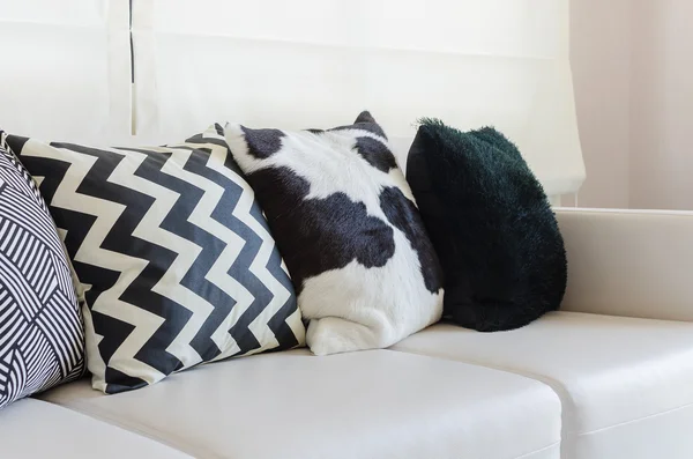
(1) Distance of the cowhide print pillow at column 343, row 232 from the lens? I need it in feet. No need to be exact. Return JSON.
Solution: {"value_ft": 8}
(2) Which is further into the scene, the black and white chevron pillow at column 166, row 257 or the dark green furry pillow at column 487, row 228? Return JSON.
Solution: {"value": "dark green furry pillow"}
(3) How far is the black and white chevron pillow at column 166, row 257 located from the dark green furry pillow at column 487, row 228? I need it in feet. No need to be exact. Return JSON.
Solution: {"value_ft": 2}
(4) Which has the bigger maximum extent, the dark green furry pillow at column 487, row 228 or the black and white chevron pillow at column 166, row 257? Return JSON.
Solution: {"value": "black and white chevron pillow"}
